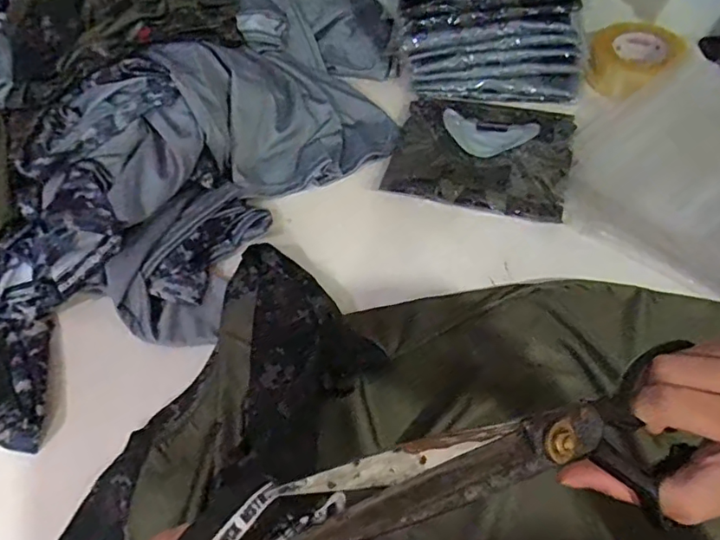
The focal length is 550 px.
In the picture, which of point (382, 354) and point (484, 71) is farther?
point (484, 71)

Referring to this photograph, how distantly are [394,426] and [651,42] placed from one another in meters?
0.66

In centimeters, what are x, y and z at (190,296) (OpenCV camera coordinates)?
(-18.0, 2.9, 59.9)

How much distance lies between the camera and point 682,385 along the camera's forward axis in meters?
0.24

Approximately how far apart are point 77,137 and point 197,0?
252mm

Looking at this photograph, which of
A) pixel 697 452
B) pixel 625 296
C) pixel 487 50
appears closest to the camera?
pixel 697 452

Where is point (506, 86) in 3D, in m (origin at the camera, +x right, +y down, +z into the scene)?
(0.203, -0.254, 0.751)

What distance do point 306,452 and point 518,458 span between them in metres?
0.31

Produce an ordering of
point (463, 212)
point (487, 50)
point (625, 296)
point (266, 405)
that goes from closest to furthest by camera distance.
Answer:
point (266, 405) < point (625, 296) < point (463, 212) < point (487, 50)

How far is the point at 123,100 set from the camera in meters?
0.63

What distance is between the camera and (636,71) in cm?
72.5

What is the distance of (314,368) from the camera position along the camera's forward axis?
51.1cm

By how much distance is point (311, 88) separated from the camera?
2.482ft

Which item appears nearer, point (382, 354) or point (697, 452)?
point (697, 452)

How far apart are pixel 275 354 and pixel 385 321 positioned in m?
0.12

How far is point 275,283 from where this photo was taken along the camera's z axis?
576 mm

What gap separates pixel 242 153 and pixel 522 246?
0.36 meters

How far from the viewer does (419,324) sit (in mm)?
561

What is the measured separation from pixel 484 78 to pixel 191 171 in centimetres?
40.8

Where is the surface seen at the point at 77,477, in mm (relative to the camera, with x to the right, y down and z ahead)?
(-260, 191, 525)

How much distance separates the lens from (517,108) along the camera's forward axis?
74.8 cm

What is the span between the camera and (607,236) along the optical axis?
23.67 inches

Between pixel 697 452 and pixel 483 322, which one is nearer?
pixel 697 452
